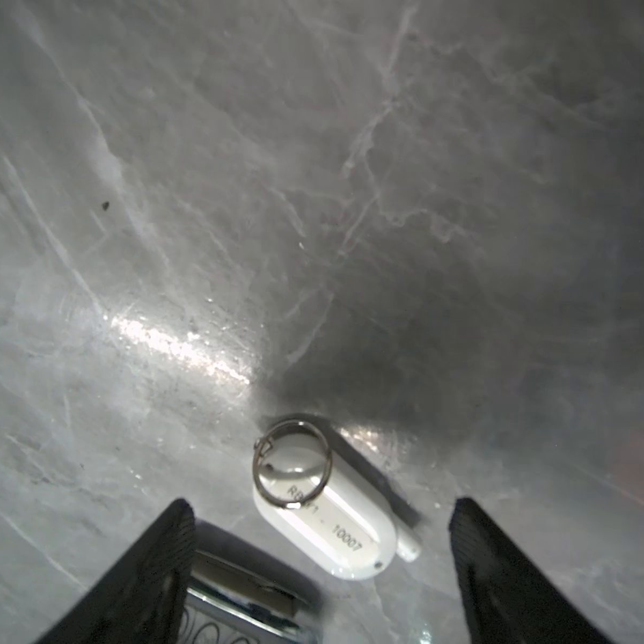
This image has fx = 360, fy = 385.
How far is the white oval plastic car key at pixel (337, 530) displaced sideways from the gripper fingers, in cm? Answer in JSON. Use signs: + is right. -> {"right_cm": 0.8}
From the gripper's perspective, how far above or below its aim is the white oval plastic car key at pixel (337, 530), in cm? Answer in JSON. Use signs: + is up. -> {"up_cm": -2.3}
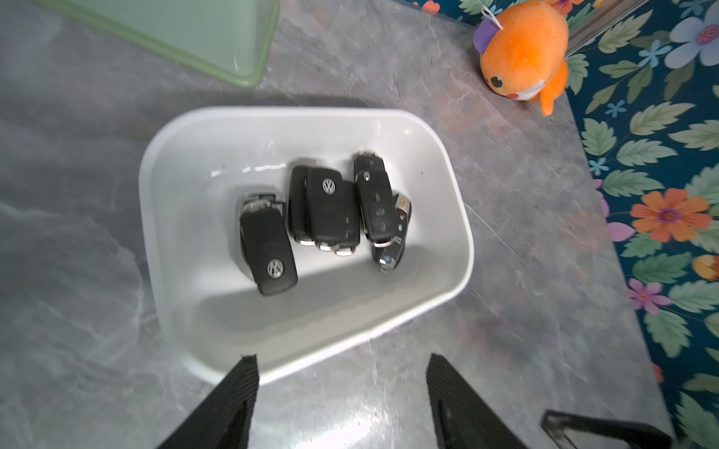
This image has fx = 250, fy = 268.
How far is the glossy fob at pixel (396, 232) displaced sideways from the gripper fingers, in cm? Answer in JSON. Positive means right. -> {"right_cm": 4.9}
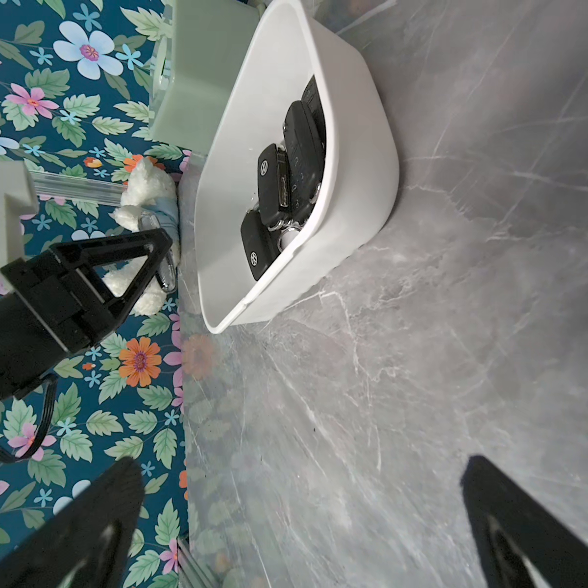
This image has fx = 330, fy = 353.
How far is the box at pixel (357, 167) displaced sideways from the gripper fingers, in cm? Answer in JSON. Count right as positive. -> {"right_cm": 3.2}
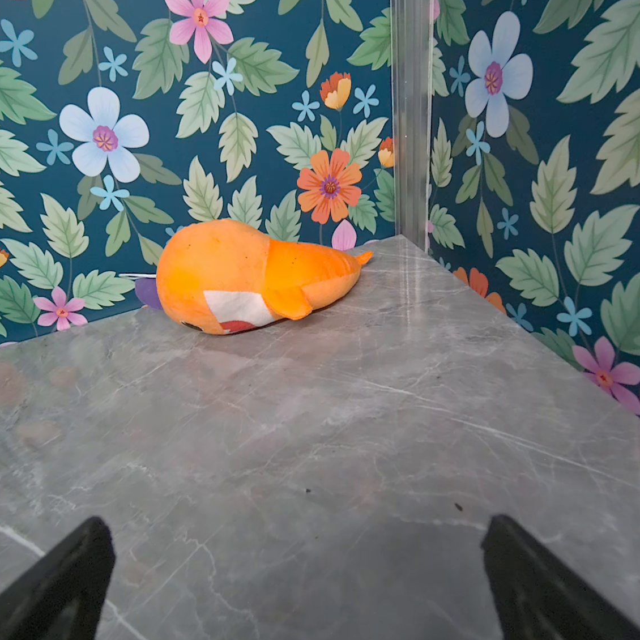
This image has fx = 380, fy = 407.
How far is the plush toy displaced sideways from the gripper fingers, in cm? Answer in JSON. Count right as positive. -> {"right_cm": -3.8}
